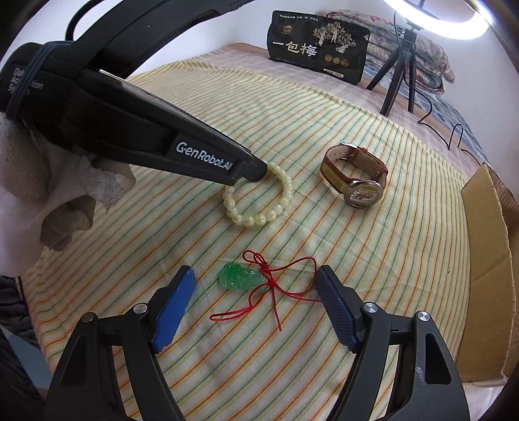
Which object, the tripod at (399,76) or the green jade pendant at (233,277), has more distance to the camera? The tripod
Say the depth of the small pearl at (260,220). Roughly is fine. 13 centimetres
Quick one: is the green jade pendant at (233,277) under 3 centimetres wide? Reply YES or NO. YES
